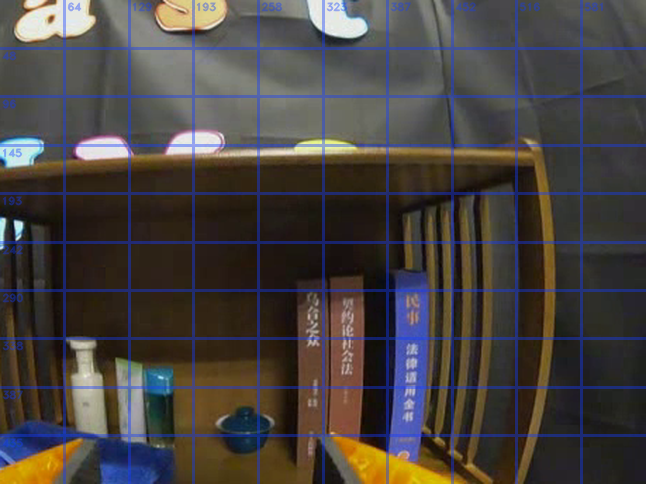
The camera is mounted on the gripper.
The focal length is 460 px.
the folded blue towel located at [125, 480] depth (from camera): 34.1 centimeters.
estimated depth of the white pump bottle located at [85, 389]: 49.7 centimeters.
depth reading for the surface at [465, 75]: 118.4 centimeters.
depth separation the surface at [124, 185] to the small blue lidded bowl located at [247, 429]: 15.8 centimeters.
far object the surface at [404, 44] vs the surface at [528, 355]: The surface at [404, 44].
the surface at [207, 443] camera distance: 56.0 centimeters.
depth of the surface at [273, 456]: 52.8 centimeters.
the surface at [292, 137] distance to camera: 107.4 centimeters.
